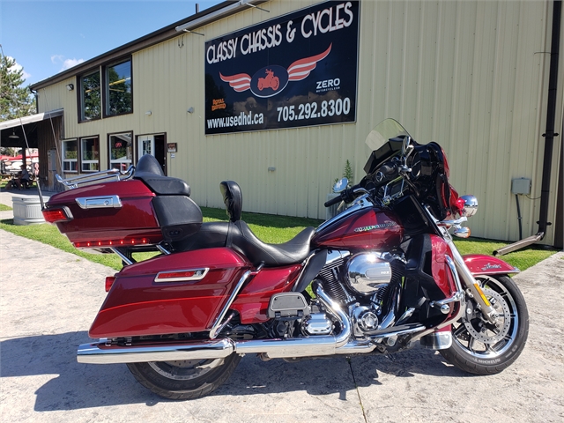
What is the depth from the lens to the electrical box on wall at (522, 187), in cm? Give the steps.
Edges: (511, 186), (531, 186)
True size parallel to the image plane ≈ 34.5 cm
Size in the image = 531 - 511 = 20 px
Focal length ≈ 390 px
Depth = focal length · true size / size in the image = 390 · 34.5 / 20 = 672.8 cm
